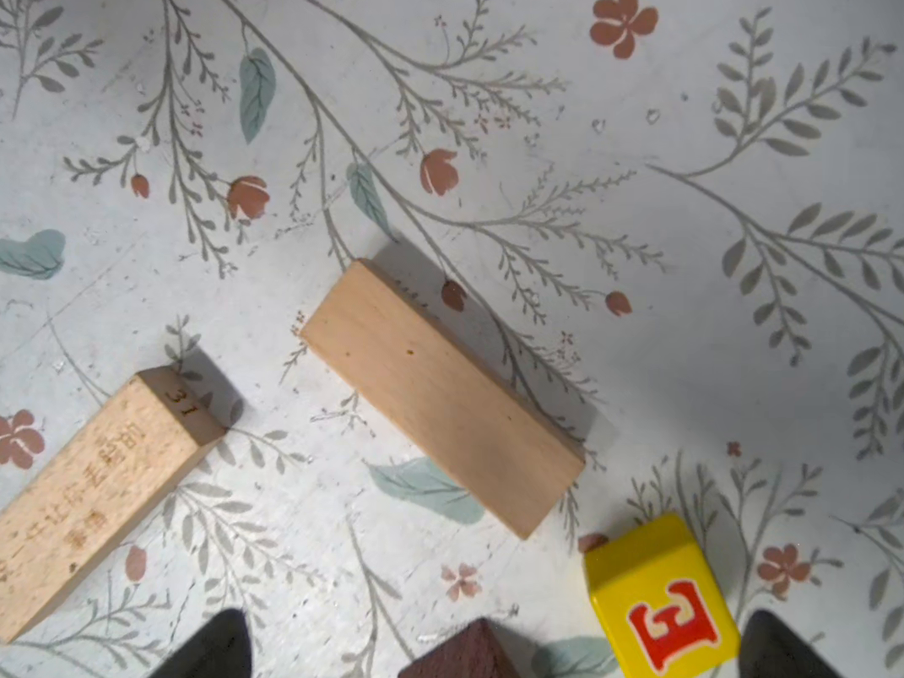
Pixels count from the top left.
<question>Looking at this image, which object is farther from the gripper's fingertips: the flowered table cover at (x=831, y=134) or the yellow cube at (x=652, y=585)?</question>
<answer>flowered table cover</answer>
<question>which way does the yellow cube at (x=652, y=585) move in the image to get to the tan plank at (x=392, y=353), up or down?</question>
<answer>up</answer>
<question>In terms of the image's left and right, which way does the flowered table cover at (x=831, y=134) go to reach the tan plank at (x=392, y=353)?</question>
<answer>left</answer>
